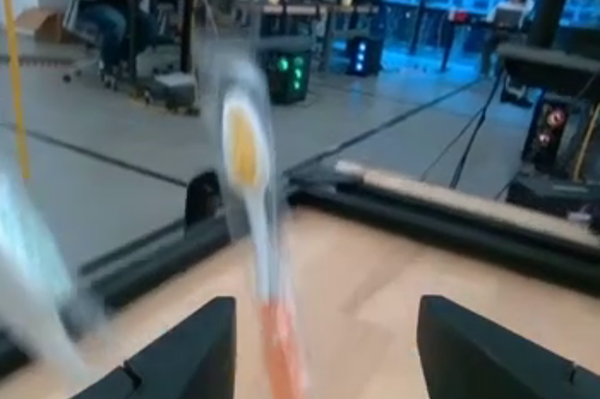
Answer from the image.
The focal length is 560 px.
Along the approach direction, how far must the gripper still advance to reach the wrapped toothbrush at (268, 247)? 66 millimetres
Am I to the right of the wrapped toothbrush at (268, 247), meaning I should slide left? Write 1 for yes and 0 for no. 1
